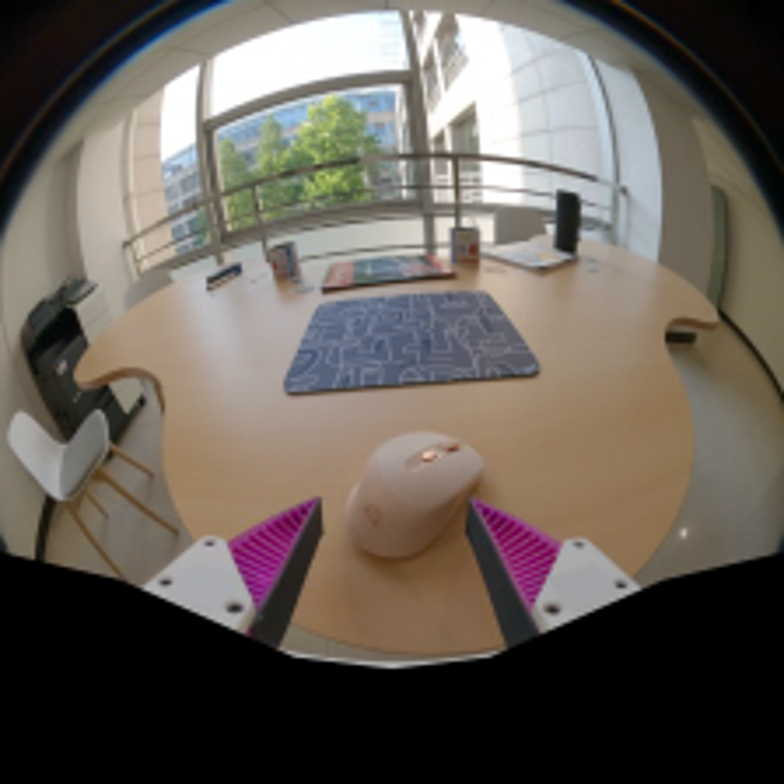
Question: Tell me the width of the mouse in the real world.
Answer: Approximately 0.065 m.

